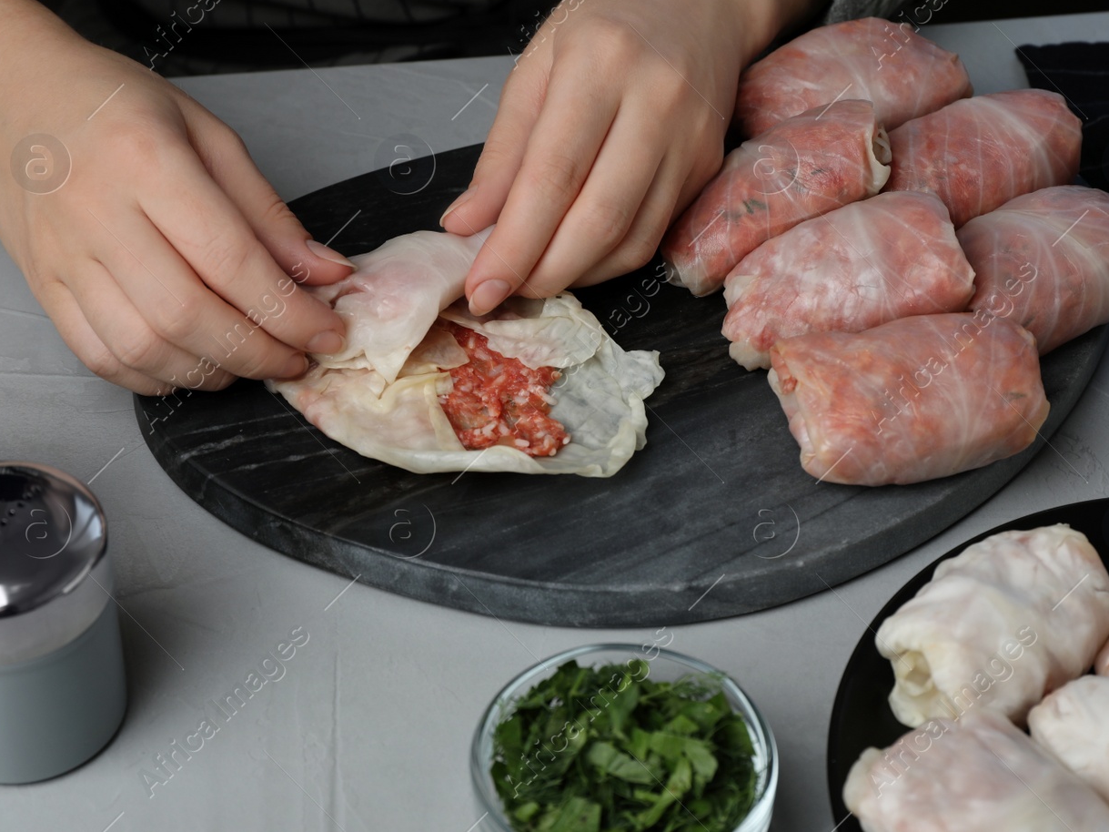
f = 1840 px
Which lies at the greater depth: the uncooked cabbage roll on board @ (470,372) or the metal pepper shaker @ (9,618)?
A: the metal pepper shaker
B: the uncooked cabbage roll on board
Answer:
B
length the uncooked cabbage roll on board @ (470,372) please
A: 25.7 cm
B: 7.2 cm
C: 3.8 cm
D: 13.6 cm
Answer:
D
